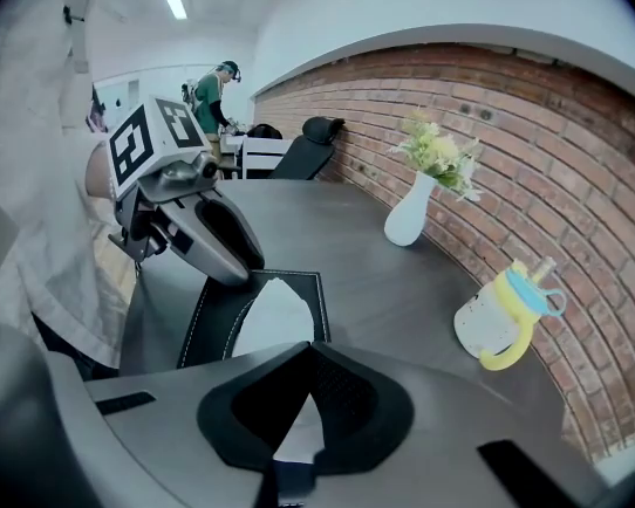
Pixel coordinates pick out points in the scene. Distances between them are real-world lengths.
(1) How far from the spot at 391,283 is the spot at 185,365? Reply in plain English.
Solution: 36.6 centimeters or so.
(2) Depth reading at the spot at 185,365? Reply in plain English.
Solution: Approximately 11.7 centimeters.
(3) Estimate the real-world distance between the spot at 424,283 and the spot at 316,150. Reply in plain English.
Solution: Estimated: 83.4 centimeters.
